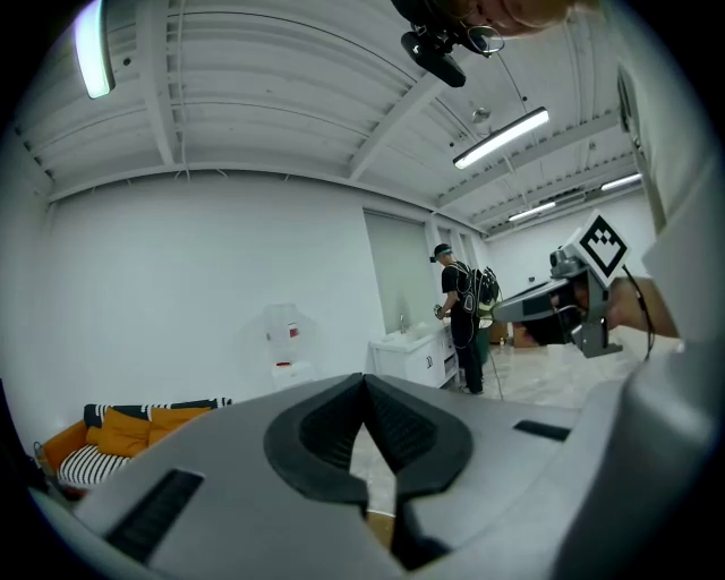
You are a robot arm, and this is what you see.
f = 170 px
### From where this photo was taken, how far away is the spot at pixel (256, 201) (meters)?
1.50 m

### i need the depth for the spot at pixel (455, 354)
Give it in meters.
2.08 m

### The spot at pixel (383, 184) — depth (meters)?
2.26 m

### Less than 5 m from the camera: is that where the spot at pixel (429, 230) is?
yes

